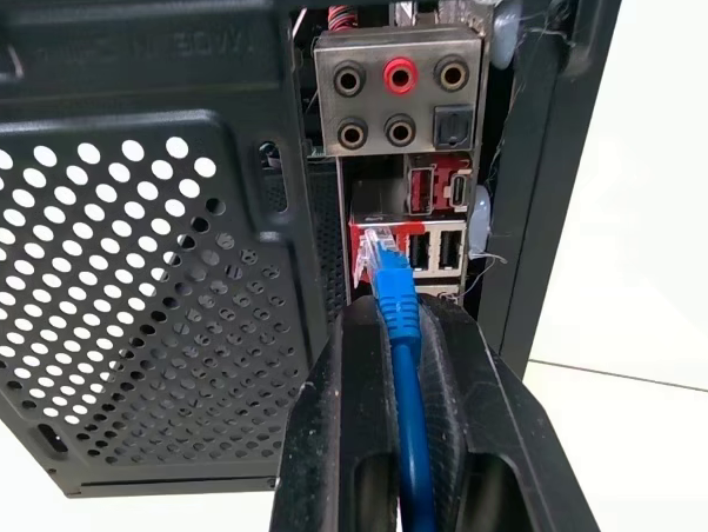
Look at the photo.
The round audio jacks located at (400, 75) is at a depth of 10.3 cm.
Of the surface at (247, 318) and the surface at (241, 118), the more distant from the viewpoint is the surface at (247, 318).
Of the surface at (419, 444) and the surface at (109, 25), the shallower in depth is the surface at (419, 444).
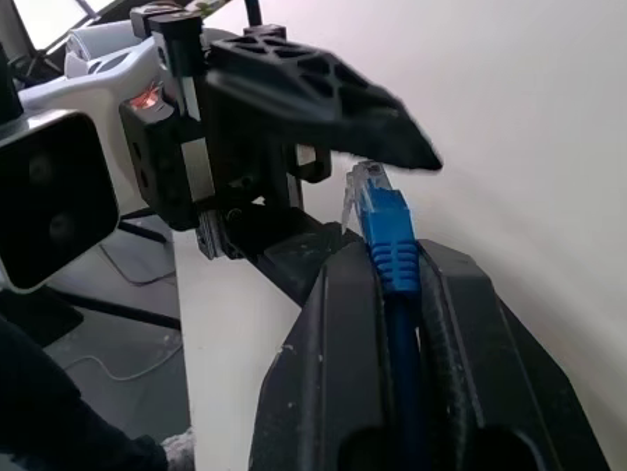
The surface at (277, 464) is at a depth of 6.0 cm.
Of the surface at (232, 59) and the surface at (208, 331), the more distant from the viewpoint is the surface at (208, 331).
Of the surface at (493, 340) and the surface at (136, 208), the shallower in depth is the surface at (493, 340).
